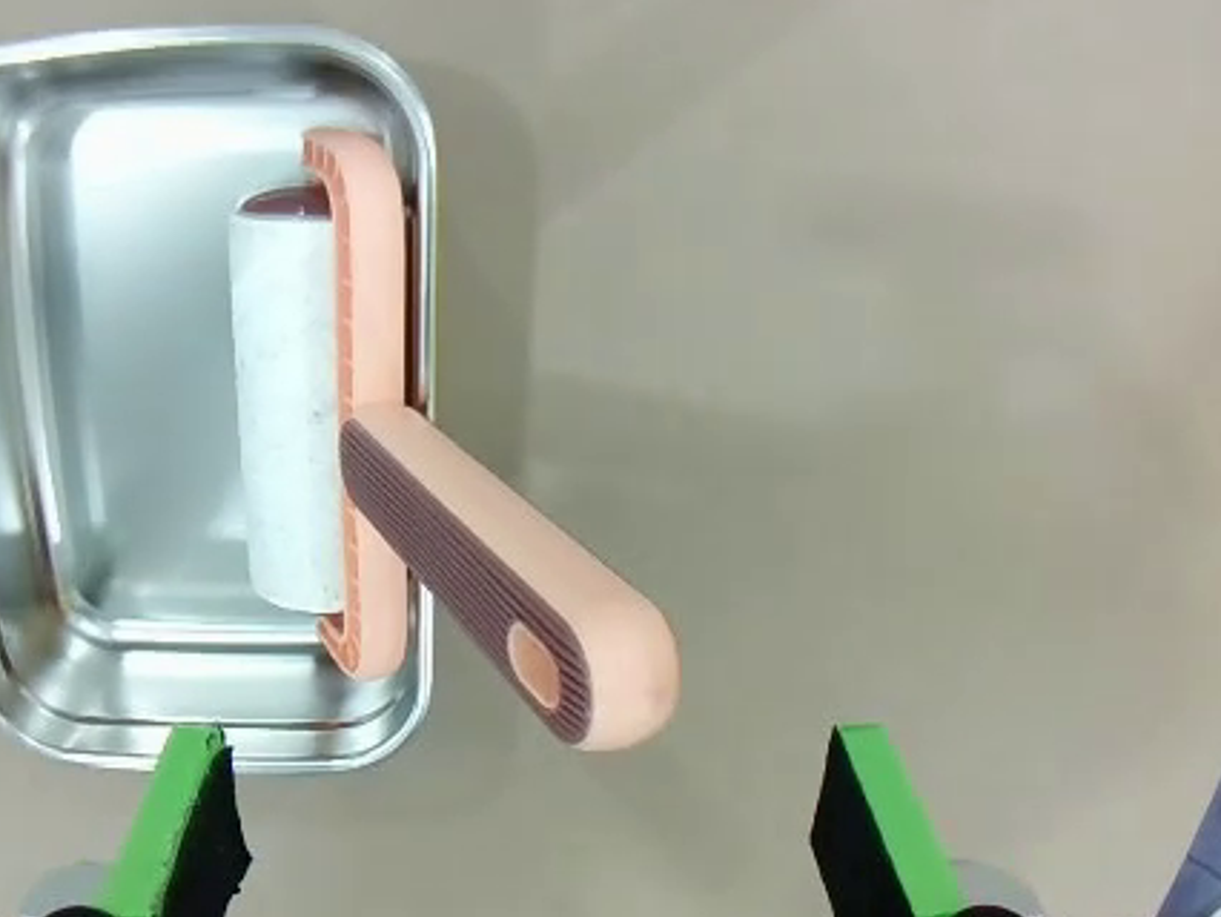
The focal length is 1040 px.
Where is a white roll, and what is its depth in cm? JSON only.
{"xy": [279, 239], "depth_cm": 22.4}
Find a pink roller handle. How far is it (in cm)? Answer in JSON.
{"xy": [574, 634], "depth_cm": 14.8}
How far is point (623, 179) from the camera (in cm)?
27.2
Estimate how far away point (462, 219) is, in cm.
27.2
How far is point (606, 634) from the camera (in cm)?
14.6
